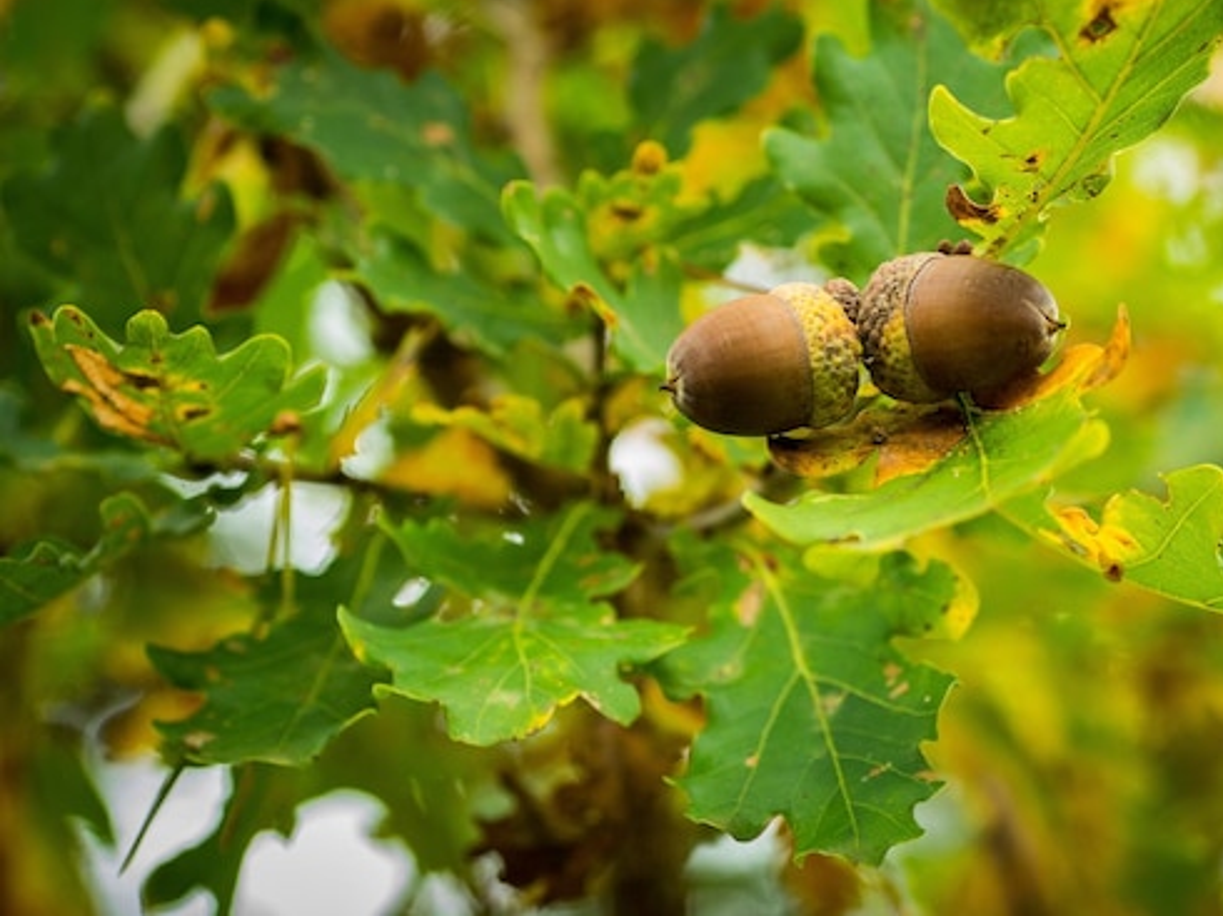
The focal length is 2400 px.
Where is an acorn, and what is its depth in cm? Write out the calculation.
Location: (954, 325)
Opposite edges: (859, 330), (1062, 323)
Apparent size = sqrt((1062 - 859)^2 + (330 - 323)^2) = 203 px
Real size: about 2.6 cm
Distance = focal length * real size / apparent size = 2400 * 2.6 / 203 = 30.7 cm
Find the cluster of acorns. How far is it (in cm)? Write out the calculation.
Location: (862, 330)
Opposite edges: (662, 385), (1057, 305)
Apparent size = sqrt((1057 - 662)^2 + (385 - 305)^2) = 403 px
Real size: about 5.2 cm
Distance = focal length * real size / apparent size = 2400 * 5.2 / 403 = 31.0 cm
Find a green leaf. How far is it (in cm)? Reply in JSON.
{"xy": [1079, 68], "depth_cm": 30.5}
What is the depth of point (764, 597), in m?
0.363
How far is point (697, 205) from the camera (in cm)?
38.4
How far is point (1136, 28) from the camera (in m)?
0.301
